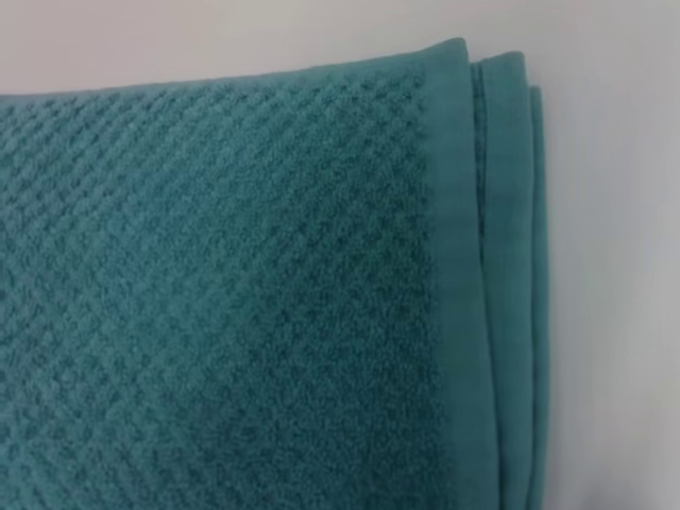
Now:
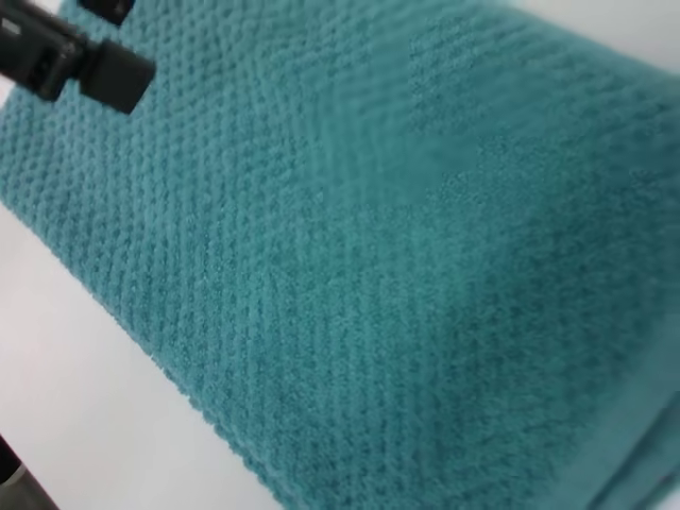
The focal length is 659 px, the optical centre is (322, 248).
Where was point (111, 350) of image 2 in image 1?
out of view
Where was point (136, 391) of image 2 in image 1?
out of view
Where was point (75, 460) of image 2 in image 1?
out of view
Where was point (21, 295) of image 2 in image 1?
out of view
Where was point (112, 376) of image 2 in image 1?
out of view
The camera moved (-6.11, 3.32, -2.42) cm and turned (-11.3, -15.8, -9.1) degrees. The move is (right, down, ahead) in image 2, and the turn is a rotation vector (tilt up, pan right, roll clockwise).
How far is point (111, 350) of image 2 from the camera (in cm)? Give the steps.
Same point in image 1: out of view, so can't triangulate
Depth ≈ 28.5 cm
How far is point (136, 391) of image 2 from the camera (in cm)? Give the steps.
Same point in image 1: out of view, so can't triangulate
Depth ≈ 28.2 cm
